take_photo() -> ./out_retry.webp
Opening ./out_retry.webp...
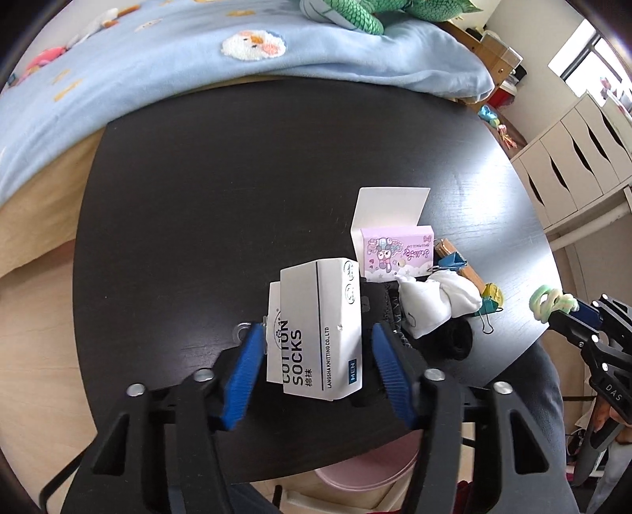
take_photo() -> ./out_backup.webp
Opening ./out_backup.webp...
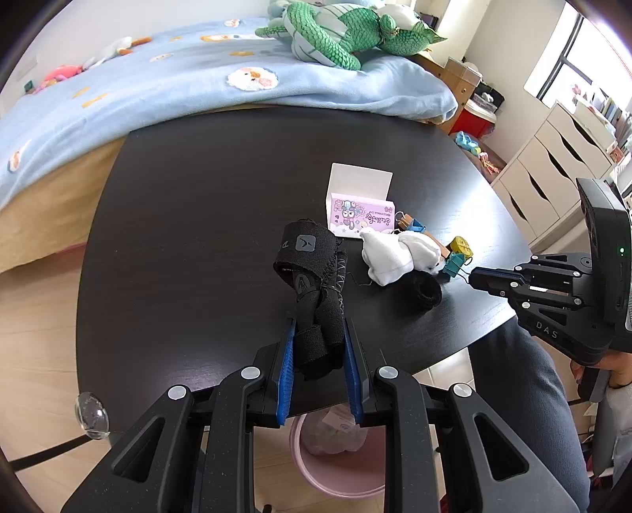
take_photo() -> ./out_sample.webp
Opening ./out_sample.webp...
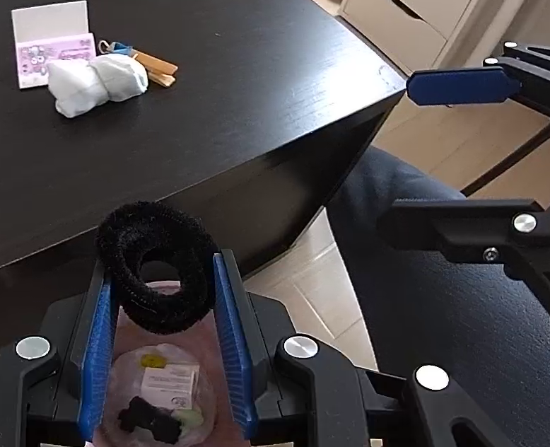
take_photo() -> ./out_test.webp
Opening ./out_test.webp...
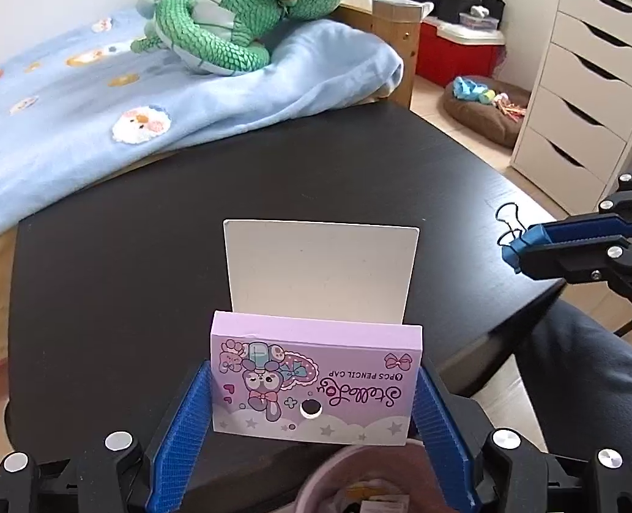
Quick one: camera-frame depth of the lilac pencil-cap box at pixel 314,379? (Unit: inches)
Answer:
4.2 inches.
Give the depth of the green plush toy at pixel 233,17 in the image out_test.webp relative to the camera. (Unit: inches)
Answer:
19.8 inches.
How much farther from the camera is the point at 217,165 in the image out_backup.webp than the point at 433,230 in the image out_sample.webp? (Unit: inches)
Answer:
4.1 inches.
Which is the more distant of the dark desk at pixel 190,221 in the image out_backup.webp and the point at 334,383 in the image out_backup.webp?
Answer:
The dark desk at pixel 190,221 in the image out_backup.webp.
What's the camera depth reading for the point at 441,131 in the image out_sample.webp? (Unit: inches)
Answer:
42.8 inches.
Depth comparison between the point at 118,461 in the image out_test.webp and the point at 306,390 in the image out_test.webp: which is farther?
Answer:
The point at 306,390 in the image out_test.webp.
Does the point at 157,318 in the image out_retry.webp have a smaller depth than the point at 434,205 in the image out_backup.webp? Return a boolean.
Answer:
True
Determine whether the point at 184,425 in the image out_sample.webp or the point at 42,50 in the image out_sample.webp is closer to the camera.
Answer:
The point at 42,50 in the image out_sample.webp.
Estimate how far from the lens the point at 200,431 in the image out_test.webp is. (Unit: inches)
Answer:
3.7 inches.
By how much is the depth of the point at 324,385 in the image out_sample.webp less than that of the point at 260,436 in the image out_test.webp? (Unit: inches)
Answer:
1.4 inches.
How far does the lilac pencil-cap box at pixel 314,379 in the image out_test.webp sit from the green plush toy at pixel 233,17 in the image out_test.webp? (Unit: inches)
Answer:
23.3 inches.
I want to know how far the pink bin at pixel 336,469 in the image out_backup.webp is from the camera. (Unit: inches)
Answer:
13.1 inches.
